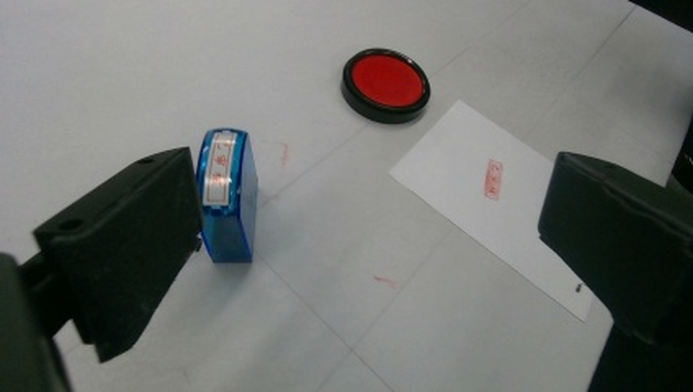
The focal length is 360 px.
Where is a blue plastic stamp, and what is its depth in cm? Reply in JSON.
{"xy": [228, 175], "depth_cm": 15.0}
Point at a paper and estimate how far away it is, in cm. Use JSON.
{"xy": [469, 169], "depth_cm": 25.5}
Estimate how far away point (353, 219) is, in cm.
21.7
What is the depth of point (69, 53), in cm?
24.3
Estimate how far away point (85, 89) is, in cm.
23.0
